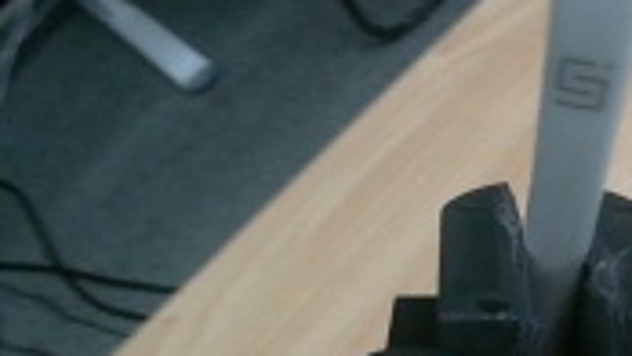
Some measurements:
The camera is separated from the thin white utensil handle at pixel 601,12 by 0.07 m.
The camera sees the spot at pixel 63,223 at a depth of 1.51 m.
The z-distance from the camera to the spot at pixel 310,158 is 1.33 m.
The camera is separated from the spot at pixel 601,59 by 0.07 m.
